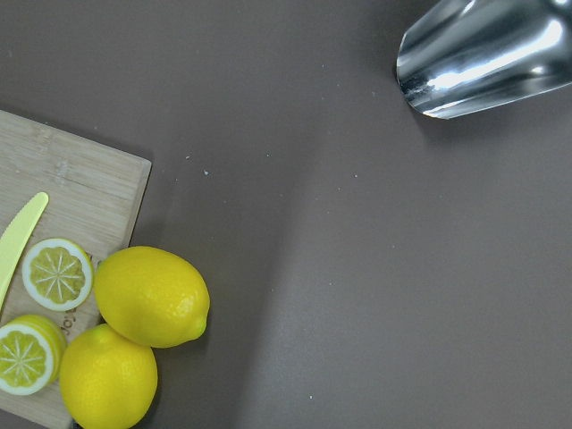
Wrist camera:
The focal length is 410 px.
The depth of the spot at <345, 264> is 32 cm.
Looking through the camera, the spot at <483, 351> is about 32 cm away.
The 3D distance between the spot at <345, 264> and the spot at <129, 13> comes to 26 cm.
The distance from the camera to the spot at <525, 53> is 28 cm.
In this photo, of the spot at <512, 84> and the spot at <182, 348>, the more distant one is the spot at <182, 348>.
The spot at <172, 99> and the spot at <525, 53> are 26 cm apart.
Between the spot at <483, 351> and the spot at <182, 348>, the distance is 24 cm.
